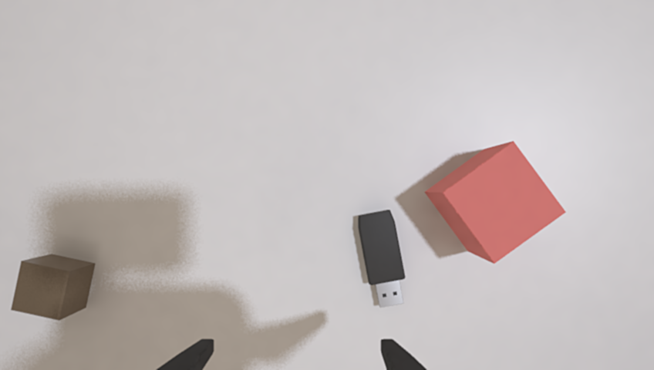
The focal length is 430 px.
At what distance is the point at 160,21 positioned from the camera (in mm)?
223

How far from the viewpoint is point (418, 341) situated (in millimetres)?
219

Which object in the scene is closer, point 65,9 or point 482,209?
point 482,209

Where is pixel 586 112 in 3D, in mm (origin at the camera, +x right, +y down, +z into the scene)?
(131, -37, 219)

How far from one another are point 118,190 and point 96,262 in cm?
3.9

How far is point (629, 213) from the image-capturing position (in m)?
0.218

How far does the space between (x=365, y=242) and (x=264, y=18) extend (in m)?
0.125

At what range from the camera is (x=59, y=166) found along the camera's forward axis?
22.4 centimetres

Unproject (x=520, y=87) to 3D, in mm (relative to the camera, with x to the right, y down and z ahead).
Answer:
(98, -49, 219)

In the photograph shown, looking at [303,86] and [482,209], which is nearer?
[482,209]

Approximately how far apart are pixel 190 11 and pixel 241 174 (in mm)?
88

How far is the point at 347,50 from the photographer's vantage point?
0.726ft

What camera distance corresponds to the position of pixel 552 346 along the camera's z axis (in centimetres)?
21.8

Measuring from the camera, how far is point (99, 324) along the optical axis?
0.222 metres

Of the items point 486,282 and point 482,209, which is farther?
point 486,282

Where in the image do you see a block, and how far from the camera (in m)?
[495, 202], 0.182 m

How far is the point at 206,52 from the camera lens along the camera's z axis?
0.731 ft

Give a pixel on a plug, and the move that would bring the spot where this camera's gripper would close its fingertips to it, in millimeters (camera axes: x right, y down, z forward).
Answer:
[382,256], offset (38, -24, 52)

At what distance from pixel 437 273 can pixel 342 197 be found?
0.202ft
